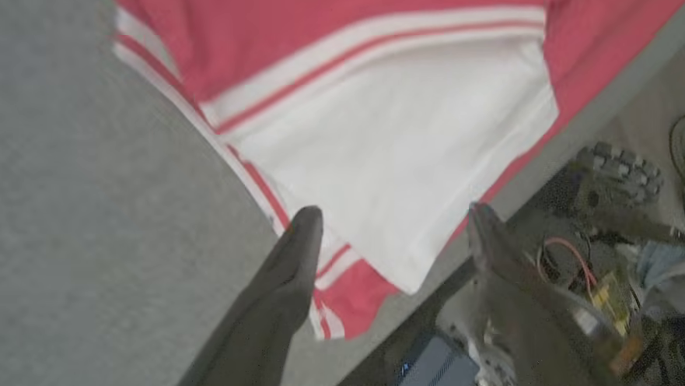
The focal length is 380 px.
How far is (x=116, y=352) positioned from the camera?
0.564 ft

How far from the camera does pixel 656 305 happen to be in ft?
0.945

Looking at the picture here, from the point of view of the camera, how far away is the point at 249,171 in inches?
6.80

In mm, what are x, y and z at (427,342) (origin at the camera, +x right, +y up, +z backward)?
(97, -171, -428)

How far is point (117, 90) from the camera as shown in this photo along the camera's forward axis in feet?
0.513

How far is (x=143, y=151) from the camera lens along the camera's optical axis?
0.162 metres

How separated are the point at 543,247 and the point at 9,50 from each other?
1.838ft

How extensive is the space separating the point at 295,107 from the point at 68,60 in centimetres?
8.5

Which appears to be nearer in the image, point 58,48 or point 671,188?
point 58,48

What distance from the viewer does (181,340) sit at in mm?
180

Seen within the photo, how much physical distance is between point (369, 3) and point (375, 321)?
0.163 metres

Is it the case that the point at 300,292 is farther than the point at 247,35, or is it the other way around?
the point at 247,35

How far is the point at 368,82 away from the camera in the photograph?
6.52 inches

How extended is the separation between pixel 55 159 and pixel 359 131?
0.118 meters

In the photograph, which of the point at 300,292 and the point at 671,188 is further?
the point at 671,188

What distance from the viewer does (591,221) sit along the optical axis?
500mm

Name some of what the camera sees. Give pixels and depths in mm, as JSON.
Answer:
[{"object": "garment", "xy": [394, 120], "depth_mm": 174}]

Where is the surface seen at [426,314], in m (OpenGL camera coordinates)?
(0.104, -0.149, -0.462)
